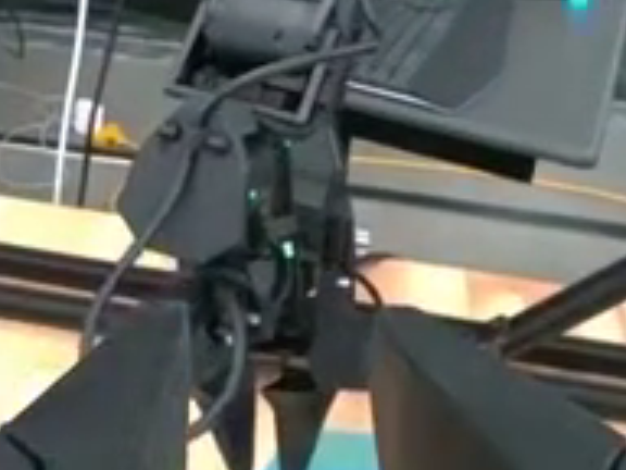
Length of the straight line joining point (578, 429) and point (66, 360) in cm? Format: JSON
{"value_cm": 72.6}
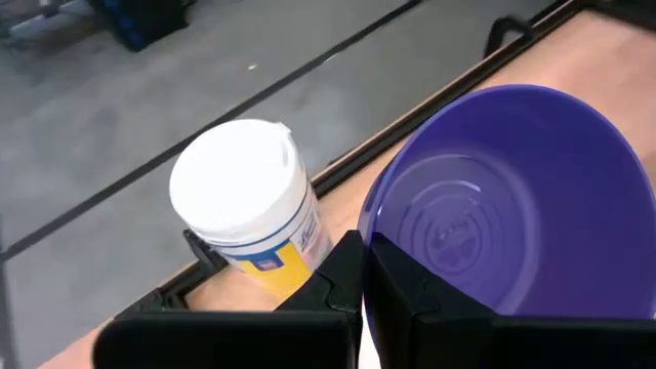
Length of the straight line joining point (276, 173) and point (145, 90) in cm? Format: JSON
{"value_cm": 228.7}
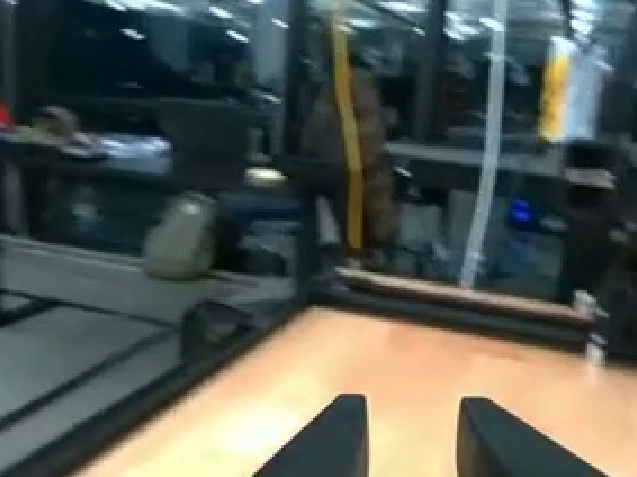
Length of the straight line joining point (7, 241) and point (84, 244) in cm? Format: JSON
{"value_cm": 52.5}
